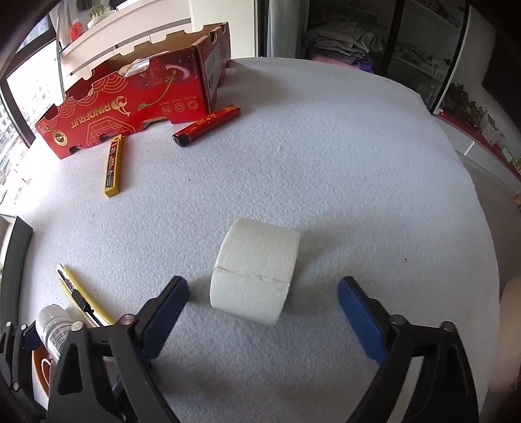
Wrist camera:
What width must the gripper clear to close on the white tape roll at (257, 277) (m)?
0.030 meters wide.

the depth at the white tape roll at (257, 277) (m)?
The depth is 0.074 meters.

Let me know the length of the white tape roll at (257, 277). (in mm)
43 millimeters.

